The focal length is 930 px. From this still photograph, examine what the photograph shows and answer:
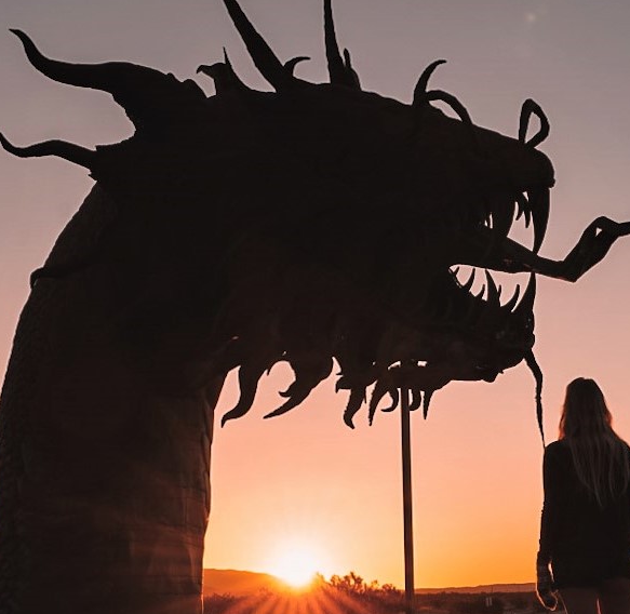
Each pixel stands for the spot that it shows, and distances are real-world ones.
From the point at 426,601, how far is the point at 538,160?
116 ft

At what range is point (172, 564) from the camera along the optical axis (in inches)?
314

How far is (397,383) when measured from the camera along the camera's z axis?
7.44 meters

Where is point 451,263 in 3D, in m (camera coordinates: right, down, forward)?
(1.06, -0.34, 7.24)

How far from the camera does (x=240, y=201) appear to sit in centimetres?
733

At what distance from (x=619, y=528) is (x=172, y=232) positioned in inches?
159

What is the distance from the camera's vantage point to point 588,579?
17.0ft

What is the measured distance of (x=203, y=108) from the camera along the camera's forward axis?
741cm

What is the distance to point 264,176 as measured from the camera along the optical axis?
728 cm

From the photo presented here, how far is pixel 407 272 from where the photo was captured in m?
7.09

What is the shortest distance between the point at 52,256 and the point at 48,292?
1.48 ft

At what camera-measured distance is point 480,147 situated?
7.36 meters

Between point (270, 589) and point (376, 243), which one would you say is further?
point (270, 589)

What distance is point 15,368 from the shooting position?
8.11m

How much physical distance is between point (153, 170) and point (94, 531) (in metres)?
2.97

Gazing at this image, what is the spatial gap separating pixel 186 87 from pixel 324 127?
120 centimetres

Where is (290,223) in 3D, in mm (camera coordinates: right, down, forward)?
(-192, -645, 7187)

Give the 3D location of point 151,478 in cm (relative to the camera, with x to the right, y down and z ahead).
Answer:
(-139, 146, 785)

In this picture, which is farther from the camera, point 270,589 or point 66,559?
point 270,589

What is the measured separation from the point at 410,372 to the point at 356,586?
26893mm
